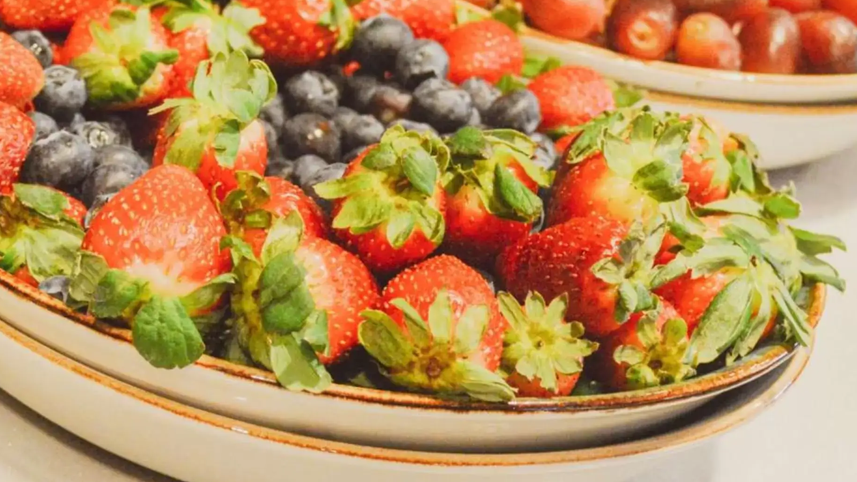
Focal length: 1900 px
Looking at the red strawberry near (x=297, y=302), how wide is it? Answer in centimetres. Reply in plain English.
Width-wise, the red strawberry near (x=297, y=302) comes in at 3.6 cm.
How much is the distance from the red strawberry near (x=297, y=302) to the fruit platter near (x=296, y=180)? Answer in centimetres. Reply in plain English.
Straight-line distance, the red strawberry near (x=297, y=302) to the fruit platter near (x=296, y=180): 7.4 cm.
